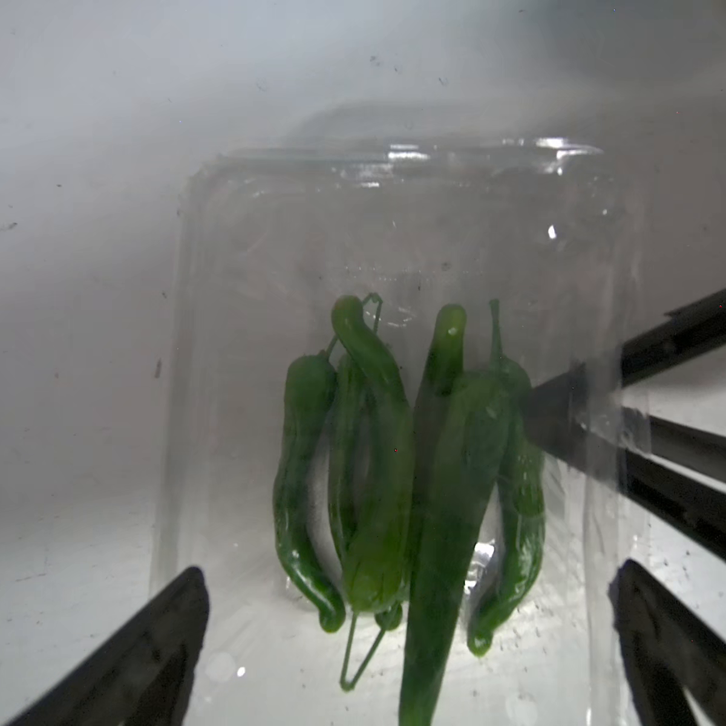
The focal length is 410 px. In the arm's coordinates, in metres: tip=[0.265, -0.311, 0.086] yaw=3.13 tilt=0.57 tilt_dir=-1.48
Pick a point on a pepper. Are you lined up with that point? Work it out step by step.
Pepper: at (489, 613)
Going straight down, the gripper lands at: (409, 532)
Offset right in the image ≈ 0.027 m
Offset up in the image ≈ -0.032 m
Image right, in the arm's axes = (cos(yaw), sin(yaw)) = (cos(3.13), sin(3.13)) = (-1.000, 0.012)
Image up, in the arm's axes = (-sin(yaw), cos(yaw)) = (-0.012, -1.000)
Move = offset right × image right + offset up × image up = 0.027 × (-1.000, 0.012) + (-0.032) × (-0.012, -1.000) = (-0.027, 0.032) m
New position = tip + move = (0.265, -0.311) + (-0.027, 0.032) = (0.238, -0.279) m
Distance to move = √((-0.027)² + 0.032²) = 0.042 m
Lined up (within 0.02 m)? 0.042 ≥ 0.02, so no
